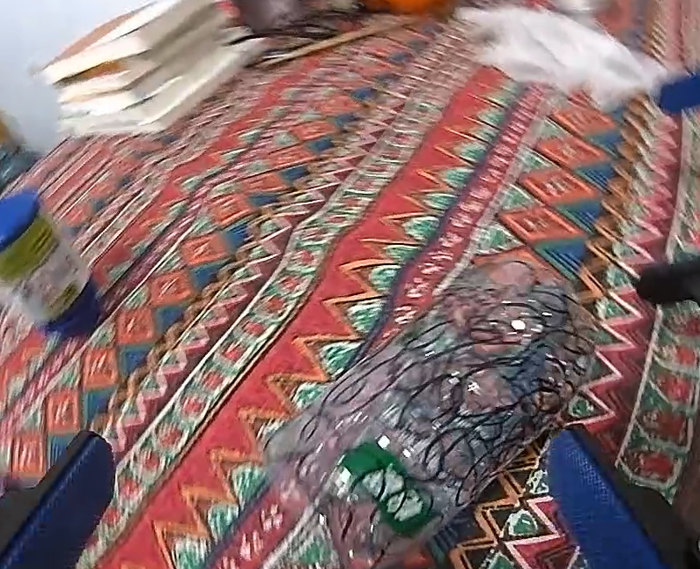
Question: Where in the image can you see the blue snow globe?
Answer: I can't see the blue snow globe here.

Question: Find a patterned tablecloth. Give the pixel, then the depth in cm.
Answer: column 246, row 237, 34.9 centimeters

